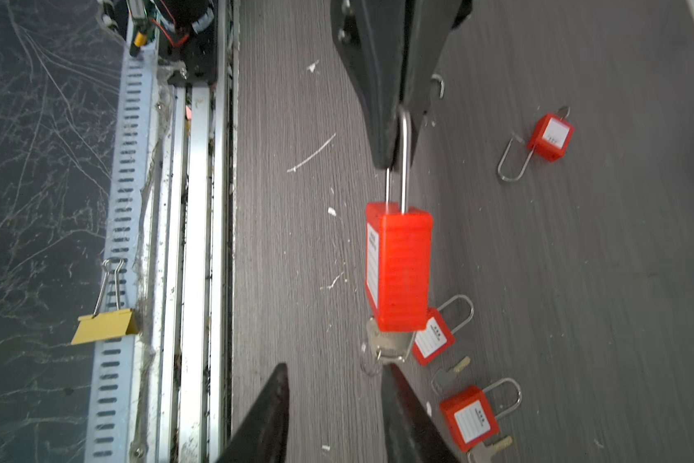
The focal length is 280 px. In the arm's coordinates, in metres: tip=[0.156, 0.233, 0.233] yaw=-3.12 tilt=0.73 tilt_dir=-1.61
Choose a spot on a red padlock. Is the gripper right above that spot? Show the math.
Red padlock: pixel (467, 410)
Spot straight below the gripper: (323, 320)
Error right in the image ~ 0.148 m
Error up in the image ~ -0.081 m
Image right, in the arm's axes = (cos(yaw), sin(yaw)) = (cos(-3.12), sin(-3.12)) = (-1.000, -0.022)
Image up, in the arm's axes = (-sin(yaw), cos(yaw)) = (0.022, -1.000)
Move = error right * image right + error up * image up = 0.148 * (-1.000, -0.022) + (-0.081) * (0.022, -1.000) = (-0.150, 0.078) m
Target = tip + move = (0.156, 0.233) + (-0.150, 0.078) = (0.006, 0.311) m
Length of the move = sqrt((-0.150)**2 + 0.078**2) = 0.169 m
Lined up (within 0.02 m)? 0.169 >= 0.02, so no
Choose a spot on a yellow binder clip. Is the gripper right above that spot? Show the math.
Yellow binder clip: pixel (110, 324)
Spot straight below the gripper: (323, 320)
Error right in the image ~ -0.215 m
Error up in the image ~ 0.000 m
Image right, in the arm's axes = (cos(yaw), sin(yaw)) = (cos(-3.12), sin(-3.12)) = (-1.000, -0.022)
Image up, in the arm's axes = (-sin(yaw), cos(yaw)) = (0.022, -1.000)
Move = error right * image right + error up * image up = -0.215 * (-1.000, -0.022) + 0.000 * (0.022, -1.000) = (0.215, 0.005) m
Target = tip + move = (0.156, 0.233) + (0.215, 0.005) = (0.371, 0.238) m
Length of the move = sqrt(0.215**2 + 0.005**2) = 0.215 m
Lined up (within 0.02 m)? 0.215 >= 0.02, so no
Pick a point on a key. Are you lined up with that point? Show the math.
Key: pixel (442, 379)
Spot straight below the gripper: (323, 320)
Error right in the image ~ 0.133 m
Error up in the image ~ -0.059 m
Image right, in the arm's axes = (cos(yaw), sin(yaw)) = (cos(-3.12), sin(-3.12)) = (-1.000, -0.022)
Image up, in the arm's axes = (-sin(yaw), cos(yaw)) = (0.022, -1.000)
Move = error right * image right + error up * image up = 0.133 * (-1.000, -0.022) + (-0.059) * (0.022, -1.000) = (-0.134, 0.056) m
Target = tip + move = (0.156, 0.233) + (-0.134, 0.056) = (0.022, 0.289) m
Length of the move = sqrt((-0.134)**2 + 0.056**2) = 0.145 m
Lined up (within 0.02 m)? 0.145 >= 0.02, so no
